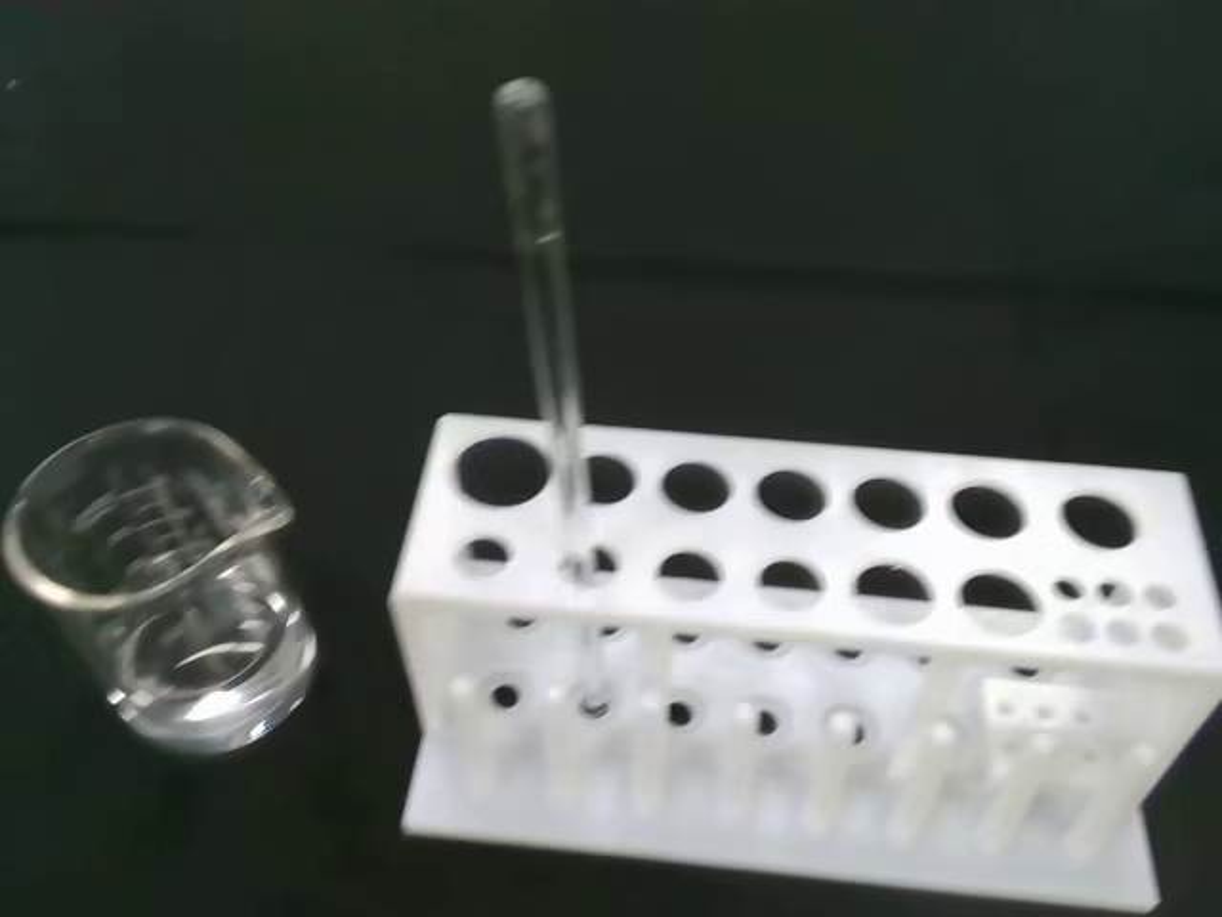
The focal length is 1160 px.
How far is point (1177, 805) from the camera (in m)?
0.378
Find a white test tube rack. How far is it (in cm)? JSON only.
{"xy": [850, 597], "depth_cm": 32.3}
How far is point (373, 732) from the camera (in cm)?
39.4
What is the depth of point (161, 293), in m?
0.536
